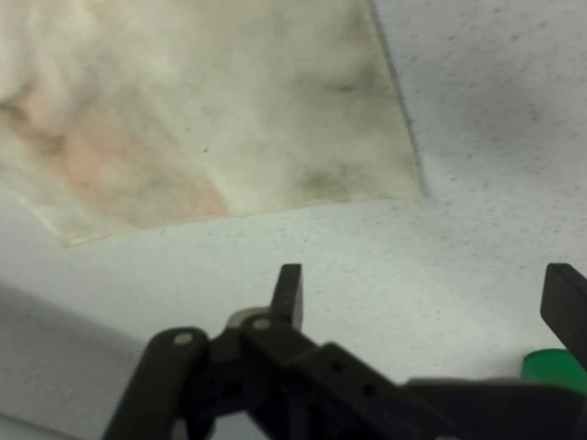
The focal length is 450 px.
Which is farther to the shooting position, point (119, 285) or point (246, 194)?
point (119, 285)

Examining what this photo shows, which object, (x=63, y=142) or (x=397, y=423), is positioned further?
(x=63, y=142)

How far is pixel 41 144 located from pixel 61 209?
0.065 m

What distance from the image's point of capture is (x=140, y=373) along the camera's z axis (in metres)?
0.100

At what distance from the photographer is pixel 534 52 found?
0.171m

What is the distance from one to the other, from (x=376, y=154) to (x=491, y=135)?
56 mm

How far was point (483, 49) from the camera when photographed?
0.175 metres

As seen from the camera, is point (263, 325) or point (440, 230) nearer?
point (263, 325)

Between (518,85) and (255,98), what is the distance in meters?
0.119

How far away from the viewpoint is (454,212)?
9.78 inches

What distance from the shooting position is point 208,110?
0.232 m

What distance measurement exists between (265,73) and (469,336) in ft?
0.880

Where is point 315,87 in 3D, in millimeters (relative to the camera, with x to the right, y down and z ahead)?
(10, -61, 204)

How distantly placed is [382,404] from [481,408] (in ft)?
0.073

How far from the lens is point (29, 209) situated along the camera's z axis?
0.347 m

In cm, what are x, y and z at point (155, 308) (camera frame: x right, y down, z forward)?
(-13.1, 8.4, 44.0)

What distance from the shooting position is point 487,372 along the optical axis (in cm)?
40.1

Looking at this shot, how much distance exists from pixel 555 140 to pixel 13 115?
0.291 meters

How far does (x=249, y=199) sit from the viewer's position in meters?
0.280

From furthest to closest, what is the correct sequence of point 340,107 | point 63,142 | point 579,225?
point 63,142 → point 579,225 → point 340,107

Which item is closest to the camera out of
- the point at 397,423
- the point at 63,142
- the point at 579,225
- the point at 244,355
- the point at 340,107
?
the point at 397,423

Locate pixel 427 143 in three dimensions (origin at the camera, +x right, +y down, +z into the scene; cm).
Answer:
(6.6, -3.8, 21.7)

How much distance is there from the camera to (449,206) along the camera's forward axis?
24.5cm
